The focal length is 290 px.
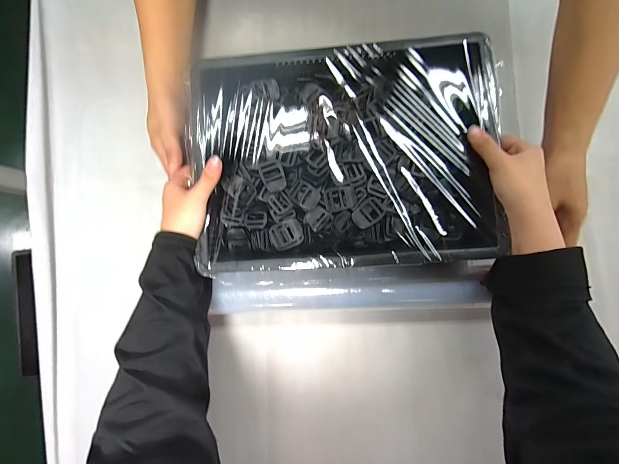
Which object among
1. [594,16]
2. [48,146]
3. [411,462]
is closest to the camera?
[594,16]

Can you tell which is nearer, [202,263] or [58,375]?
[202,263]

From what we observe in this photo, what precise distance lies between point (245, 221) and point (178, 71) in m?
0.199

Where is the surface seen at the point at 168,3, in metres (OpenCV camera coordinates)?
(-0.167, -0.271, 0.349)

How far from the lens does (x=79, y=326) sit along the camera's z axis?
45.5cm

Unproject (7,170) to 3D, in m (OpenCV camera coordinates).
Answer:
(-0.409, -0.083, 0.399)

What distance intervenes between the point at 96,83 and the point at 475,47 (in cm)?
54.5

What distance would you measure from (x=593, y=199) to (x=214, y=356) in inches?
23.55

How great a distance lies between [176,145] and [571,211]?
0.461m

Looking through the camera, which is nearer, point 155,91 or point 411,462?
point 155,91

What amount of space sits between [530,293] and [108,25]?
0.693 meters

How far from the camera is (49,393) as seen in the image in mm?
431

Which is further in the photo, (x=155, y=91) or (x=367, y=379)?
(x=367, y=379)

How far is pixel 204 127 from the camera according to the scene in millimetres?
339

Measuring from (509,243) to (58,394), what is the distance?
2.096ft

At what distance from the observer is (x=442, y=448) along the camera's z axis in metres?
0.402

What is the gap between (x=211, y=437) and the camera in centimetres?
28.1

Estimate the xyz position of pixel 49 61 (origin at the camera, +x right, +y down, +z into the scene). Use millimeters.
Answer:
(-407, -267, 461)

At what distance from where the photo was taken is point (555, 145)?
0.323m

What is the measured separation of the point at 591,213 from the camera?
0.422 meters

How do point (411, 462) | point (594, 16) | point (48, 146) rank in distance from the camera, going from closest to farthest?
point (594, 16) → point (411, 462) → point (48, 146)

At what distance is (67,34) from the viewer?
46.8 cm

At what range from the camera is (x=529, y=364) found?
0.877 feet
